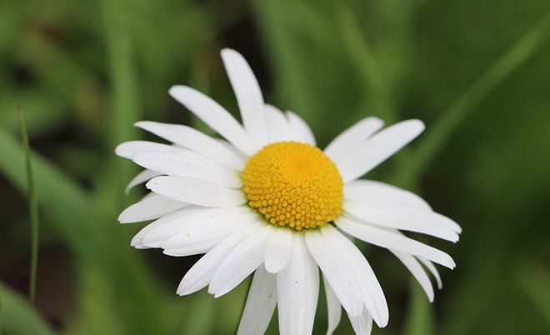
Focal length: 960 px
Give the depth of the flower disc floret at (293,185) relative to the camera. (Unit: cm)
Roughly 13.9 cm.
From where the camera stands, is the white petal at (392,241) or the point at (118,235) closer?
The white petal at (392,241).
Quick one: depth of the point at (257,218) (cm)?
Roughly 13.8 cm.
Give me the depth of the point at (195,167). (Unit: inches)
Roughly 5.5 in.
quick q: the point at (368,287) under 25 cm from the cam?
Yes.
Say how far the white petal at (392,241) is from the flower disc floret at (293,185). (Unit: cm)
Roughly 1.7 cm.
